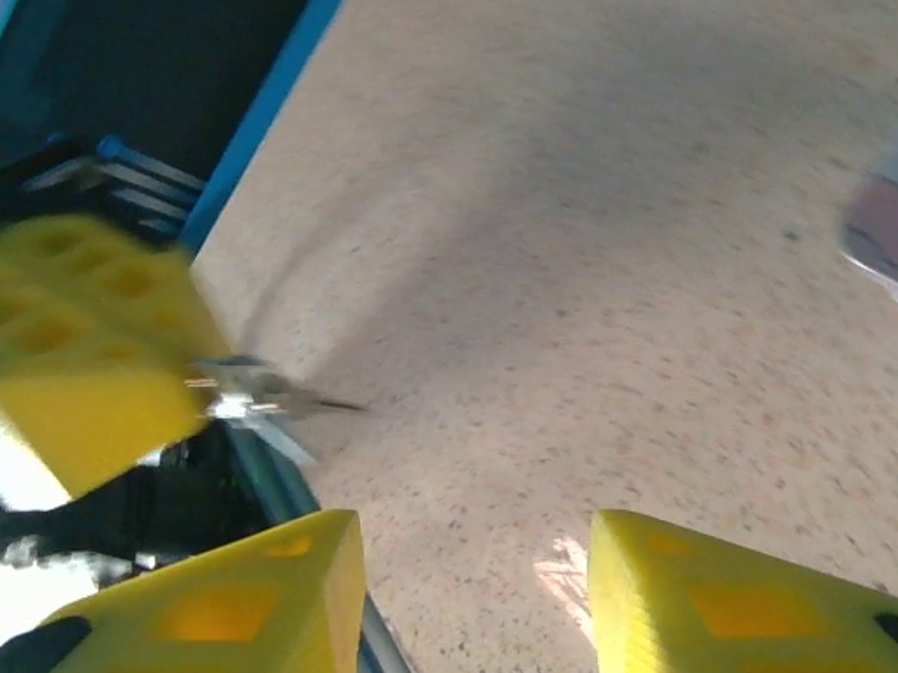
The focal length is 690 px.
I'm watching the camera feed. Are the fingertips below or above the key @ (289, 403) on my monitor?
below
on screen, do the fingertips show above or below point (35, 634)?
above
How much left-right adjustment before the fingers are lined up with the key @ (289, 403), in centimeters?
left 3.8 cm
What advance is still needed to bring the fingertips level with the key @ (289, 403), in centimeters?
5.0 cm
